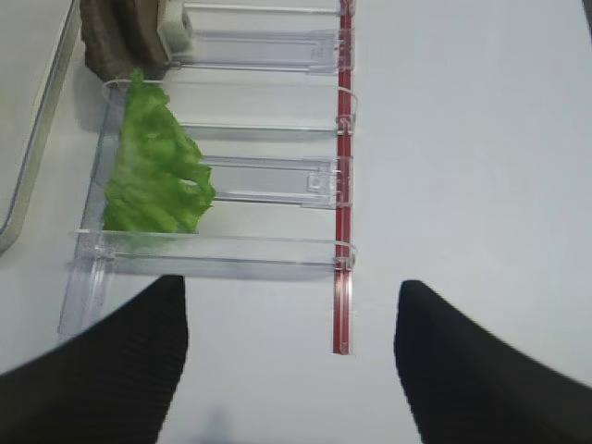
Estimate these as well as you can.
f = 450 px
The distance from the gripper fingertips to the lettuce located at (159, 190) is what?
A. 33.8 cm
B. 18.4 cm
B. 18.4 cm
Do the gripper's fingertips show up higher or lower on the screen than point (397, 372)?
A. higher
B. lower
A. higher
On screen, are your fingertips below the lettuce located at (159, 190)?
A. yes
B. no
A. yes
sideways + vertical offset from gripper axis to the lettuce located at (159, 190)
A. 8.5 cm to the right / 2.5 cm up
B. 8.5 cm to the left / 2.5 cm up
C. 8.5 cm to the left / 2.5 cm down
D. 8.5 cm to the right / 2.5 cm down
C. 8.5 cm to the left / 2.5 cm down
